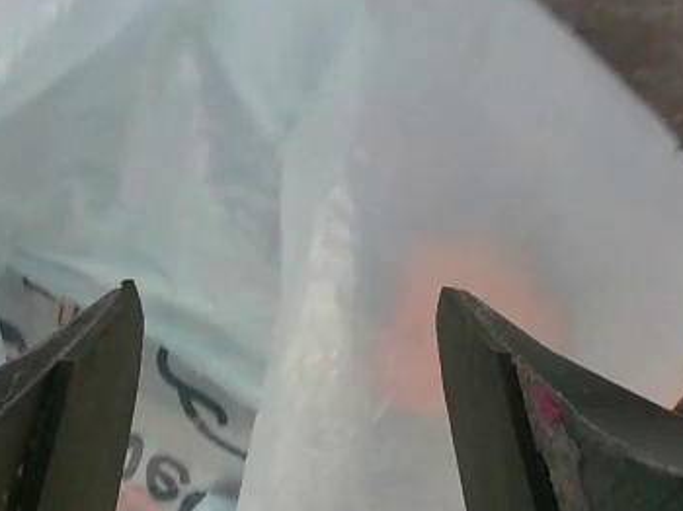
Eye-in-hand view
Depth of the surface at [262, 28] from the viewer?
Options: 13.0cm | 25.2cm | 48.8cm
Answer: 25.2cm
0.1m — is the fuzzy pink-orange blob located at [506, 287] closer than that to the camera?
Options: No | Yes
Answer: No
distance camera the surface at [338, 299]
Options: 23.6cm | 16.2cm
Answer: 23.6cm
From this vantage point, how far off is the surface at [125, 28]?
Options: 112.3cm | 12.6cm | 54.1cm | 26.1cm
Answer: 26.1cm
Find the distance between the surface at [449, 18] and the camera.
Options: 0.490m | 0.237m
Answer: 0.237m
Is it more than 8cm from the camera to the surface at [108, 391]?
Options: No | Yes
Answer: Yes
